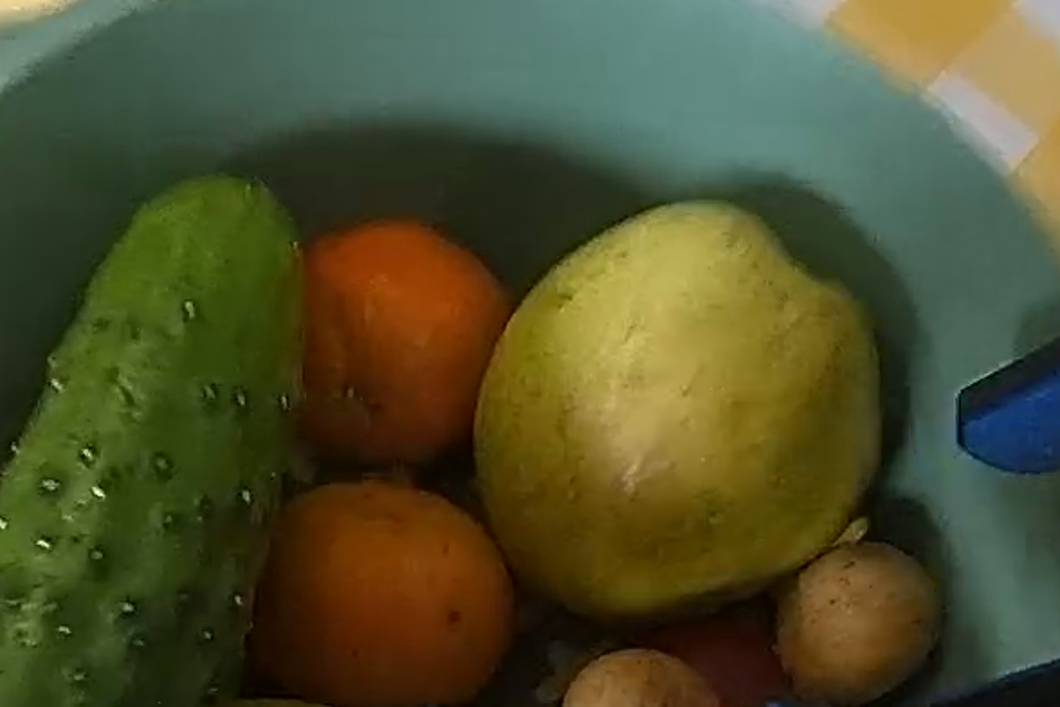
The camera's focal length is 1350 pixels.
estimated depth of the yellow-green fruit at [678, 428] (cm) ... 20
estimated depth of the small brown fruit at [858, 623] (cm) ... 21
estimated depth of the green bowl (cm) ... 23
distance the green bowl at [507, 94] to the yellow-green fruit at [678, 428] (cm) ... 7
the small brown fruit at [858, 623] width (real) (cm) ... 3
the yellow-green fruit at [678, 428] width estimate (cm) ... 7
